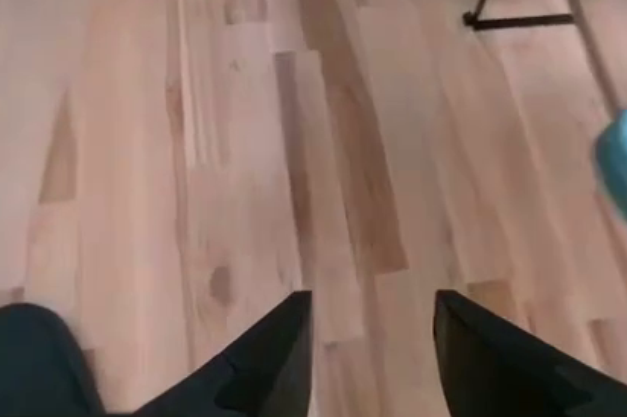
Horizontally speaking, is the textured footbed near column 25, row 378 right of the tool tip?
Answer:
No.
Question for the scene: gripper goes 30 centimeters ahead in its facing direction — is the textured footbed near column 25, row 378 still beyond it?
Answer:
No.
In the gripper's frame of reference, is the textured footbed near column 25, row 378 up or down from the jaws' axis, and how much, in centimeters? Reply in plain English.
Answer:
Just 16.0 centimeters down.
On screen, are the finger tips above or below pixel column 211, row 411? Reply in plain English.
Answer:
The finger tips appear above pixel column 211, row 411 in the picture.
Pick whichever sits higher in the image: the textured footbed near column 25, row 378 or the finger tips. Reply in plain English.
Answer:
The finger tips are higher in the image.
